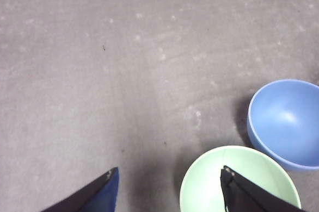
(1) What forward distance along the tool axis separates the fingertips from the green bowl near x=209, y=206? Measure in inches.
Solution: 7.4 in
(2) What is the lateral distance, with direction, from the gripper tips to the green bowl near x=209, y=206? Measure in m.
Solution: Right by 0.059 m
